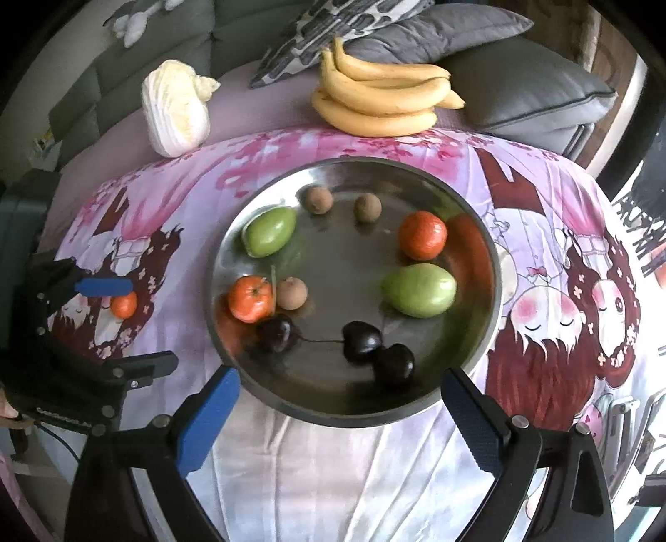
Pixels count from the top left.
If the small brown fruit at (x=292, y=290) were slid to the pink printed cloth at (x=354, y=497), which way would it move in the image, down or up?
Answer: Down
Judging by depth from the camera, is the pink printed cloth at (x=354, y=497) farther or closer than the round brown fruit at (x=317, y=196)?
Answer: Closer
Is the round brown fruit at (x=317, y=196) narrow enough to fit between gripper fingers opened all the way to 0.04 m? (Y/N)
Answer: Y
